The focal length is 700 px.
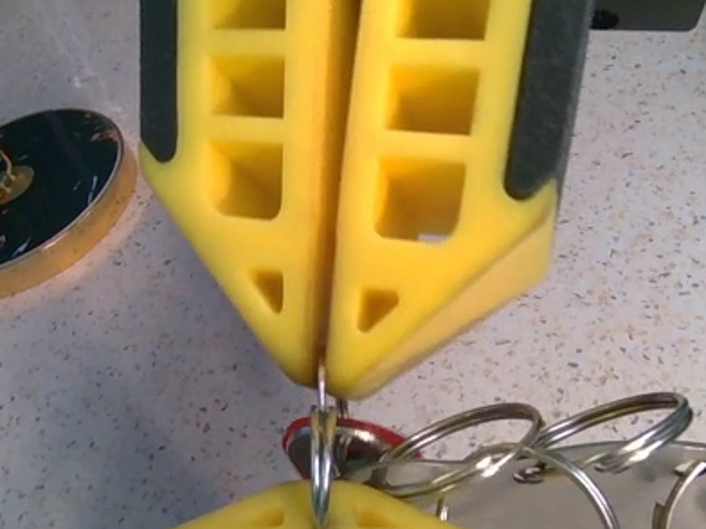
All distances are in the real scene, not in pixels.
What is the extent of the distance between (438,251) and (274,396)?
23.4 centimetres

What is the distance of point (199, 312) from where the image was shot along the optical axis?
34.8 centimetres

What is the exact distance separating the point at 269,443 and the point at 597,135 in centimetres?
22.9

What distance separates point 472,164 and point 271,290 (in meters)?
0.03

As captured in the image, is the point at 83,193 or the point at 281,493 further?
the point at 83,193

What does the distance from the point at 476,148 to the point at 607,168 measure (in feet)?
0.97

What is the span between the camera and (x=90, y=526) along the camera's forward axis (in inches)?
11.07

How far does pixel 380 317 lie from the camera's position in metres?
0.09

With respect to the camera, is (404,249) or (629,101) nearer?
(404,249)

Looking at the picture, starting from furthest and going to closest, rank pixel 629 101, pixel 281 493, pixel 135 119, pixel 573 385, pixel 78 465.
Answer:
pixel 135 119
pixel 629 101
pixel 78 465
pixel 573 385
pixel 281 493

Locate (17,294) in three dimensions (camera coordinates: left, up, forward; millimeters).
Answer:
(190, -17, 384)

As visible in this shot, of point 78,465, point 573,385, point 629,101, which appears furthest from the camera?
point 629,101

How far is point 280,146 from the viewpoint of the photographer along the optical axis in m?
0.09

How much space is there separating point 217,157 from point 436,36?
32mm

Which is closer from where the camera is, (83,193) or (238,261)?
(238,261)

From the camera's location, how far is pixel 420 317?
86mm

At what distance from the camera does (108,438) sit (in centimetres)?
30.8

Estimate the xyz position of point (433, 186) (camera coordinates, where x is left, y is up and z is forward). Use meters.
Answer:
(-0.010, 0.010, 0.088)

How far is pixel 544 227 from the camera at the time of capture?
8.2 centimetres

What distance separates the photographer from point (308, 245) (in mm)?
89

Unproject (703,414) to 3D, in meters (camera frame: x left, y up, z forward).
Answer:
(-0.128, -0.055, 0.263)

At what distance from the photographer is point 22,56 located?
581 mm

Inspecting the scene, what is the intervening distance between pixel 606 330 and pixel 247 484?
6.28 inches
